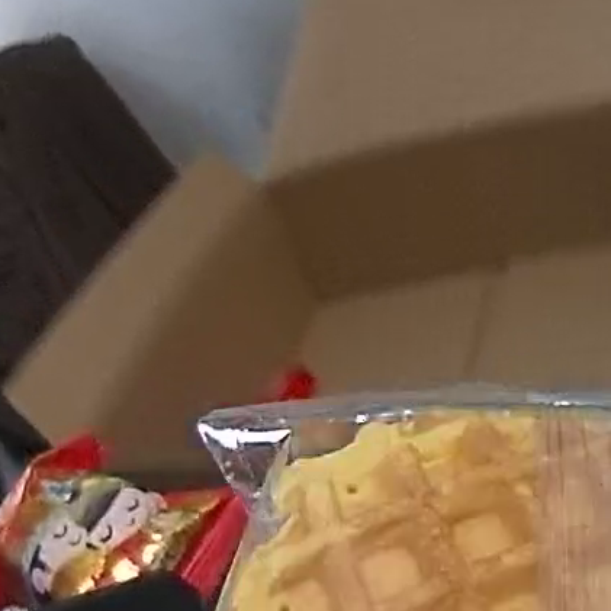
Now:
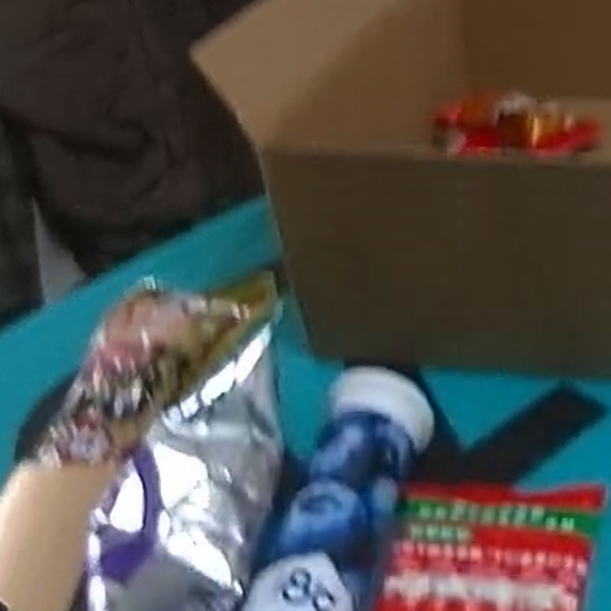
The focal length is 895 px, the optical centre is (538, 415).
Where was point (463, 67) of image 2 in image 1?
[301, 278]
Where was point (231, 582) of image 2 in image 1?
out of view
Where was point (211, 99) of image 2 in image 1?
hidden
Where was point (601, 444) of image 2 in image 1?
out of view
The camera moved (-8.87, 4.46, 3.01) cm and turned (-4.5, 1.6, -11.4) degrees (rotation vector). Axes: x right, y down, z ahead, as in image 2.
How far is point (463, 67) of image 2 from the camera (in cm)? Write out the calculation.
In image 1: (301, 278)
Lens distortion: too large to triangulate
Depth ≈ 45.9 cm
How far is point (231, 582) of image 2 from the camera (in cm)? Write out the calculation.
In image 1: out of view, so can't triangulate
Depth ≈ 20.6 cm
